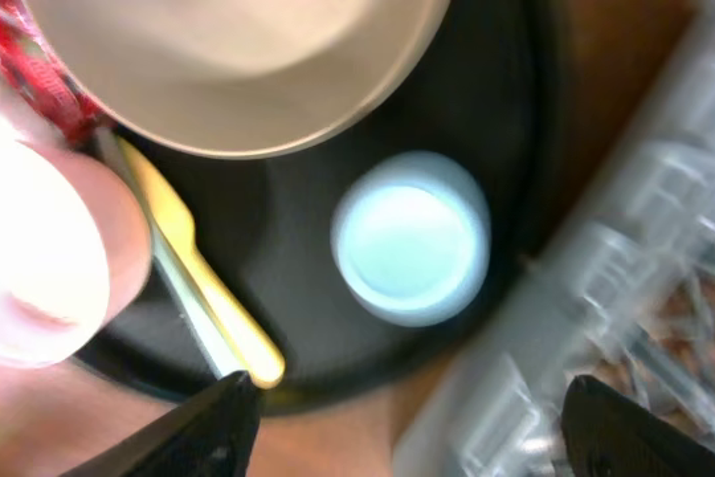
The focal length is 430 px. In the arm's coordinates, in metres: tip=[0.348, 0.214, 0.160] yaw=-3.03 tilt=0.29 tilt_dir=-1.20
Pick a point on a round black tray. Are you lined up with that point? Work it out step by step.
Round black tray: pixel (472, 110)
Where the gripper would land: (426, 298)
Gap right in the image: about 0.020 m
Gap up in the image: about 0.083 m
Image right, in the arm's axes = (cos(yaw), sin(yaw)) = (cos(-3.03), sin(-3.03)) = (-0.994, -0.111)
Image up, in the arm's axes = (-sin(yaw), cos(yaw)) = (0.111, -0.994)
Move = gap right * image right + gap up * image up = 0.020 * (-0.994, -0.111) + 0.083 * (0.111, -0.994) = (-0.011, -0.085) m
Goal = tip + move = (0.348, 0.214) + (-0.011, -0.085) = (0.337, 0.129) m
Length of the move = sqrt((-0.011)^2 + (-0.085)^2) = 0.086 m
Lined up (within 0.02 m)? 0.086 >= 0.02, so no
